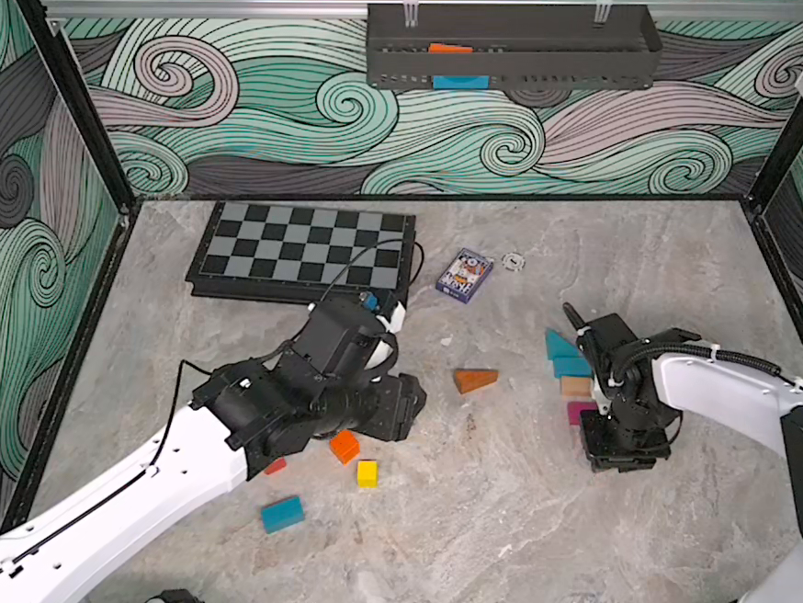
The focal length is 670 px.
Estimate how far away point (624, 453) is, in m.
0.811
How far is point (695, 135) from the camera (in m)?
1.189
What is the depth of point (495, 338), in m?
1.046
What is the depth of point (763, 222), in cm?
127.0
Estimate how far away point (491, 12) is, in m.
0.964
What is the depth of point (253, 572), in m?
0.823
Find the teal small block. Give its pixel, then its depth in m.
(287, 512), 0.871 m
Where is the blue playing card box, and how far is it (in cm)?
(466, 276), 109.7 cm
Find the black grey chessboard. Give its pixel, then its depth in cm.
(252, 251), 110.7 cm
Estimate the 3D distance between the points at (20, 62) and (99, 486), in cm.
74.8
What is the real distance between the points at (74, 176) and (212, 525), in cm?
62.2
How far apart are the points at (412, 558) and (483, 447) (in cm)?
17.5
